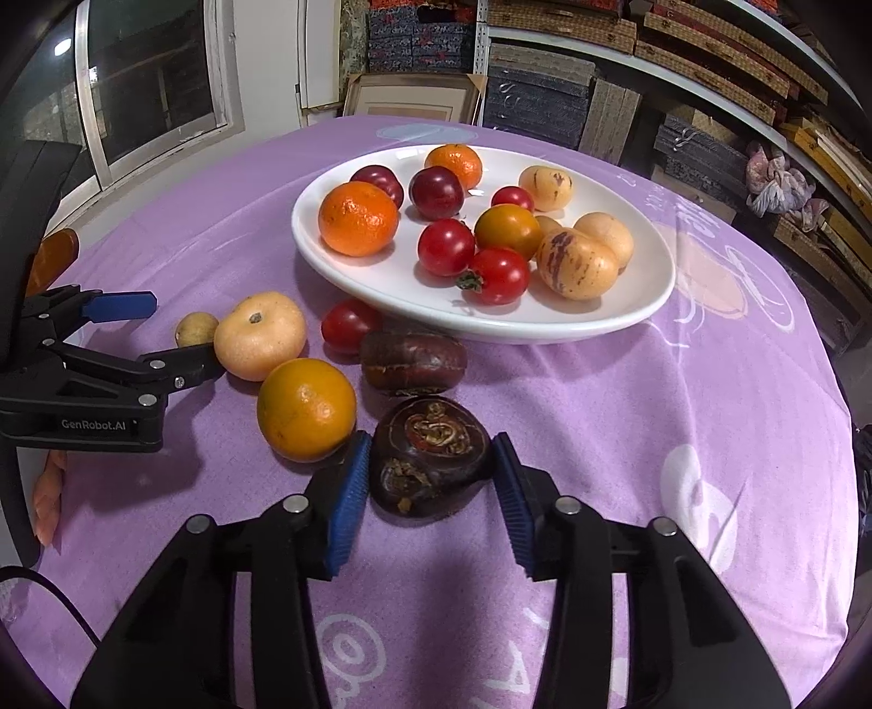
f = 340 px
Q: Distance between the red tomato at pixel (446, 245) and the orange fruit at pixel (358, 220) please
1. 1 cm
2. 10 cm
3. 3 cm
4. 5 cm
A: 4. 5 cm
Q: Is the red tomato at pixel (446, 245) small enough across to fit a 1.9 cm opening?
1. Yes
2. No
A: 2. No
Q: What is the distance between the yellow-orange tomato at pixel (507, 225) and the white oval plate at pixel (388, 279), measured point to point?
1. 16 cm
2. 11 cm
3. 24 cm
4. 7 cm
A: 4. 7 cm
